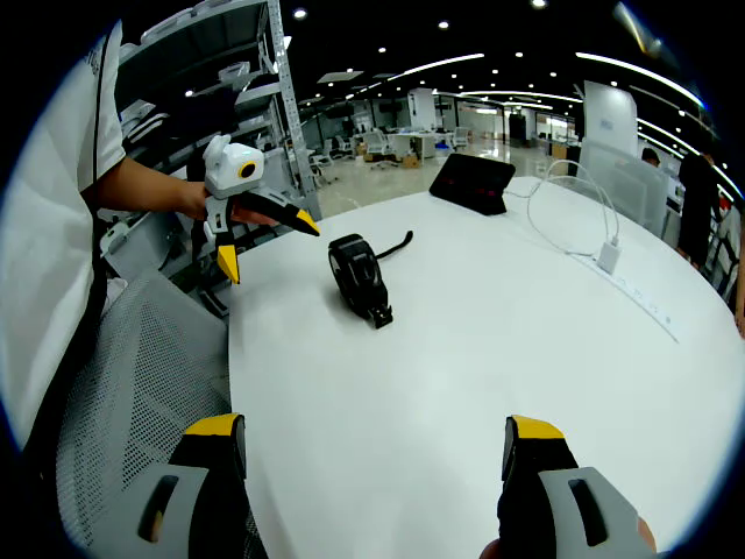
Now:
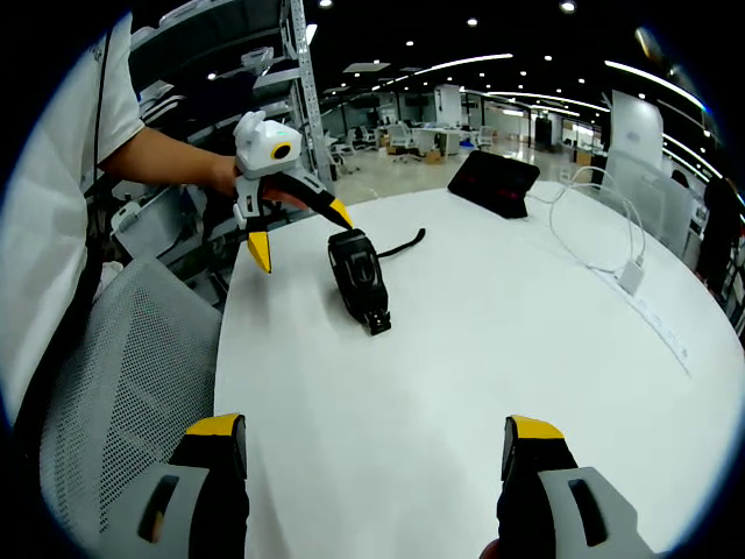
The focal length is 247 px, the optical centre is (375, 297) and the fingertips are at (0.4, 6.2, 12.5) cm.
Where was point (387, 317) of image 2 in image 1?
[389, 311]
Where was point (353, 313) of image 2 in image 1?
[356, 311]
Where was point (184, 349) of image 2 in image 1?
[195, 359]
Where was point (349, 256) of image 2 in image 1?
[352, 258]
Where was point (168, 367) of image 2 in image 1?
[181, 377]
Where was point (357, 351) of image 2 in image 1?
[362, 346]
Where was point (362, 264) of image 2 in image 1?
[364, 265]
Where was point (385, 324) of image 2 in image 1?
[388, 317]
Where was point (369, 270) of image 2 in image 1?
[370, 269]
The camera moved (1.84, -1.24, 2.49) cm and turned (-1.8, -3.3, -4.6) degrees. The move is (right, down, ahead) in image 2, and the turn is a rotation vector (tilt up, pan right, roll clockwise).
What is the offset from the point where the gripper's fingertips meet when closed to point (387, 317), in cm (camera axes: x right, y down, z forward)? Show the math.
Match in image 1: (389, 311)
Lens distortion: small
With the camera's turn undone = (389, 311) rotated by (1.8, 3.3, 4.6) degrees = (402, 305)
Parallax in x = 402 - 387 = 15 px
Pixels from centre = 402 - 375 = 27 px
Depth = (focal length · move right - pixels from centre · move ahead) / parallax = (247 · 1.84 - 27 · 2.49) / 15 = (454.48 - 67.23) / 15 = 387.25 / 15 = 25.8 cm
Right of the camera = (x - centre x) · depth / focal length = (387 - 375) · 25.8 / 247 = 1.3 cm
Down from the camera = (y - centre y) · depth / focal length = (317 - 297) · 25.8 / 247 = 2.1 cm
Offset = (right, down, depth) - fingertips = (1.3, 2.1, 25.8) - (0.4, 6.2, 12.5) = (0.9, -4.1, 13.3) cm
Would the fingertips close on that exact spot? no
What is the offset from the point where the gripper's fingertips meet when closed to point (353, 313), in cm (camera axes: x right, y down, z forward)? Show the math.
Match in image 1: (356, 311)
Lens distortion: small
With the camera's turn undone = (356, 311) rotated by (1.8, 3.3, 4.6) degrees = (370, 302)
Parallax in x = 370 - 353 = 17 px
Pixels from centre = 370 - 375 = -5 px
Depth = (focal length · move right - pixels from centre · move ahead) / parallax = (247 · 1.84 - (-5) · 2.49) / 17 = (454.48 - (-12.45)) / 17 = 466.93 / 17 = 27.5 cm
Right of the camera = (x - centre x) · depth / focal length = (353 - 375) · 27.5 / 247 = -2.4 cm
Down from the camera = (y - centre y) · depth / focal length = (313 - 297) · 27.5 / 247 = 1.8 cm
Offset = (right, down, depth) - fingertips = (-2.4, 1.8, 27.5) - (0.4, 6.2, 12.5) = (-2.8, -4.4, 15.0) cm
Would the fingertips close on that exact spot? no
